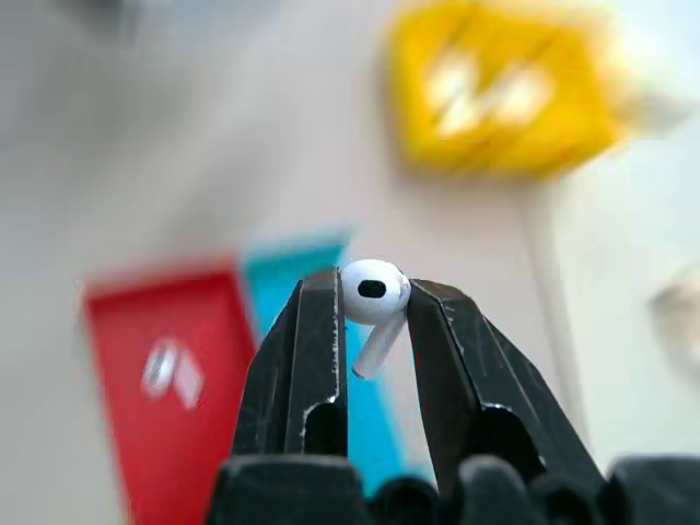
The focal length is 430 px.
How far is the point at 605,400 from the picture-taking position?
34.5cm

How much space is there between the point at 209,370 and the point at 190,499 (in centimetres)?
6.2

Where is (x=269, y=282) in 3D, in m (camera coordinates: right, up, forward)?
(-0.044, -0.013, 0.253)

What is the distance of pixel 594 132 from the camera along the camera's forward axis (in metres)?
0.336

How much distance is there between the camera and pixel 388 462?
253 millimetres

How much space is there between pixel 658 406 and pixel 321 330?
0.418 meters

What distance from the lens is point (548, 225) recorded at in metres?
0.389

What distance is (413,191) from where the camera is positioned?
1.116 ft

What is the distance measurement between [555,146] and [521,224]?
0.081 metres

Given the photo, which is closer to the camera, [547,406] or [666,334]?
[547,406]

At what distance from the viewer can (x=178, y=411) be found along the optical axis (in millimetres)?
220

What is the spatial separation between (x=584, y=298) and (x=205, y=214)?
0.320 metres

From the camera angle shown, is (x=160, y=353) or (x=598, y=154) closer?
(x=160, y=353)

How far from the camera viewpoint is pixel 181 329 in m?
0.233

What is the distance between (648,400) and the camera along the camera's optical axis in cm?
36.4

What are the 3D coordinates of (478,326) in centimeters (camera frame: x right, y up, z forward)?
(2.3, -1.1, 7.4)

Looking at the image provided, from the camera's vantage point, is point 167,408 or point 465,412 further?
point 167,408

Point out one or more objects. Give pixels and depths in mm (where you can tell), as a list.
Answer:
- tray (165, 383): 221 mm
- light table (165, 153)
- earbuds (372, 299): 96 mm
- bin (503, 92): 388 mm
